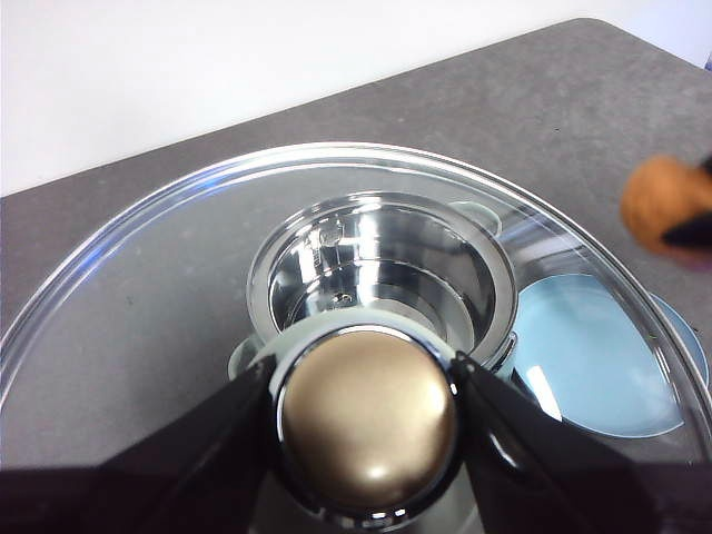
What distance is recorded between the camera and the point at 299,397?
0.356 ft

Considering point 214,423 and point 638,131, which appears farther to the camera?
point 638,131

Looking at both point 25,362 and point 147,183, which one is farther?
point 147,183

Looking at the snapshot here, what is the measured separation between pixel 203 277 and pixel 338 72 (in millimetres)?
490

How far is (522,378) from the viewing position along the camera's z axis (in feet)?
1.702

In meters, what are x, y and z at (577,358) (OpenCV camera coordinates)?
(0.226, 0.097, 0.537)

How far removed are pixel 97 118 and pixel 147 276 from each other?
29.8cm

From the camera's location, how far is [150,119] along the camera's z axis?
80.7 centimetres

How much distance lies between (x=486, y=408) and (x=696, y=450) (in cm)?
9.8

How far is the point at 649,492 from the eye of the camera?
0.058 m

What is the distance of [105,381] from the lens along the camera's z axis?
0.547 m

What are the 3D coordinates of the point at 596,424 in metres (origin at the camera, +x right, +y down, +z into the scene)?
(0.224, 0.151, 0.488)

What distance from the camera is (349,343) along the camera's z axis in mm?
114

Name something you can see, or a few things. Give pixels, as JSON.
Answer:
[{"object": "glass lid", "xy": [145, 278]}]

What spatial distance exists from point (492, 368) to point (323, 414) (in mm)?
339

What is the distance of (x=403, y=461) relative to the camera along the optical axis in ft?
0.334

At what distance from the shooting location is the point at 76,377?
0.552m

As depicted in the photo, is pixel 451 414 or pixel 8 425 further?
pixel 8 425
